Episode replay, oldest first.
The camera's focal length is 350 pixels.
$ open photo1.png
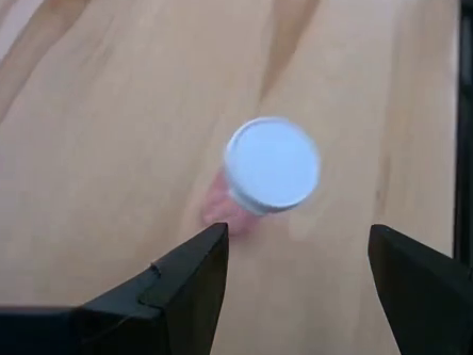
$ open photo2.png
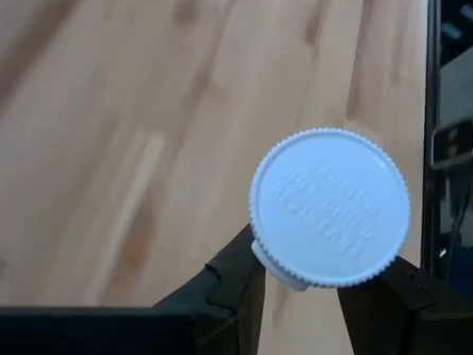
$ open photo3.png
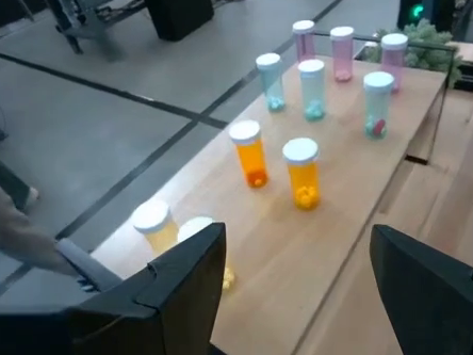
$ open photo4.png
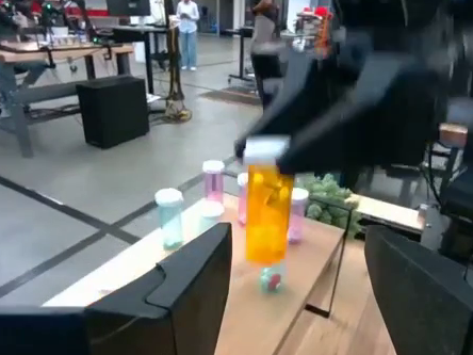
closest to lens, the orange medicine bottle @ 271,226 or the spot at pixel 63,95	the orange medicine bottle @ 271,226
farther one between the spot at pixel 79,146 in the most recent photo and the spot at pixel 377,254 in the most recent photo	the spot at pixel 79,146 in the most recent photo
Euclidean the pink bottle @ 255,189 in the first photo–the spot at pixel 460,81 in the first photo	23.0 centimeters
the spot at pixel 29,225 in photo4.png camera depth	216.8 centimeters
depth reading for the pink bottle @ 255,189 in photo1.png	8.4 centimeters
